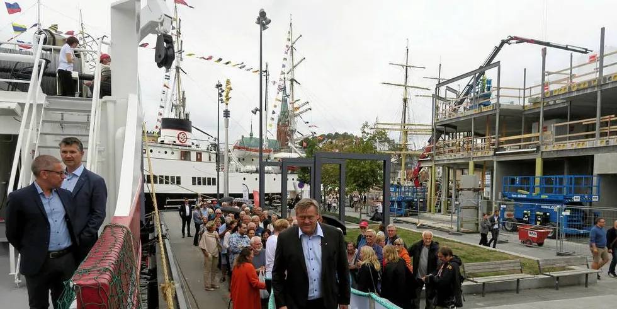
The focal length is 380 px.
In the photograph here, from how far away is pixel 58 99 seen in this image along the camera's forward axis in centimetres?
670

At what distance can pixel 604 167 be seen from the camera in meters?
16.1

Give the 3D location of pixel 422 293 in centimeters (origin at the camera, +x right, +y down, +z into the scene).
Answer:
(231, 280, 764)

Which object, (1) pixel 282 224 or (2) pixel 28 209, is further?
(1) pixel 282 224

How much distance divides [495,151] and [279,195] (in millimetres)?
21866

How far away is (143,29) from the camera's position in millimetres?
7051

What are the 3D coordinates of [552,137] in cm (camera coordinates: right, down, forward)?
(1242, -85, 1927)

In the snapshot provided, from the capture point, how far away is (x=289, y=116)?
49812mm

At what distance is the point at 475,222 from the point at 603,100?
9.52 m

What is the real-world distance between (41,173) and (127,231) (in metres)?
0.81

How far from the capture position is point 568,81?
64.9 ft

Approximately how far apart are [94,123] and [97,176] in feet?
8.27

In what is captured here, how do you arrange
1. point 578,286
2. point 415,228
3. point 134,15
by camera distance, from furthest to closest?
point 415,228 → point 578,286 → point 134,15

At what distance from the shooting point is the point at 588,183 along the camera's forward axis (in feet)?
57.9

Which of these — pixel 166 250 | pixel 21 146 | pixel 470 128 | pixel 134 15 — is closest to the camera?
pixel 21 146

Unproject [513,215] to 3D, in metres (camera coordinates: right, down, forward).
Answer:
(9.69, 2.90, 17.91)

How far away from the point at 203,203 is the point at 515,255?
1221 centimetres

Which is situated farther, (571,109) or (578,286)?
(571,109)

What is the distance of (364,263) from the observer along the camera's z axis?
5207mm

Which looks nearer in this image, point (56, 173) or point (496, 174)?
point (56, 173)

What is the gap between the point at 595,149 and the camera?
1664cm

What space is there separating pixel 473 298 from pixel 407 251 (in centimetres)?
272

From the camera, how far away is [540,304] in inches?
287
